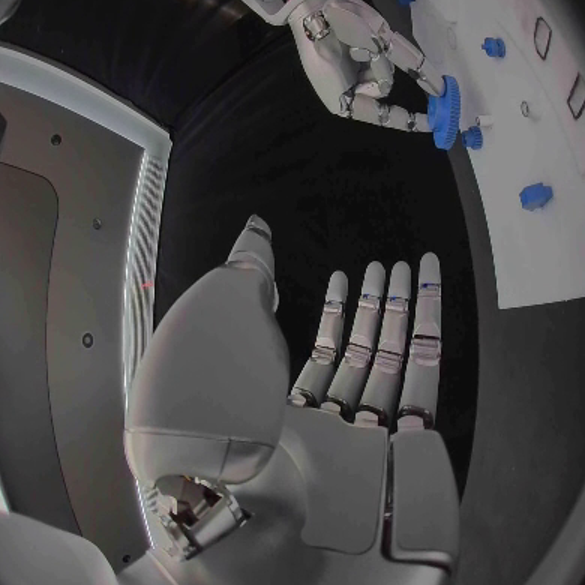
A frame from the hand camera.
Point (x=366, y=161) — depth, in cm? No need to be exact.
That's 57 cm.
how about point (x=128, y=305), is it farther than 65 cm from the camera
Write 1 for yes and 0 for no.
1
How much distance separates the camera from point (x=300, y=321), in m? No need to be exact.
0.64 m from the camera.
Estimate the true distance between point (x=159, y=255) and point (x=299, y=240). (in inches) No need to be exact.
I'd say 42 in.
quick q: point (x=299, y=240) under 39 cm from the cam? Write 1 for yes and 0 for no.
0
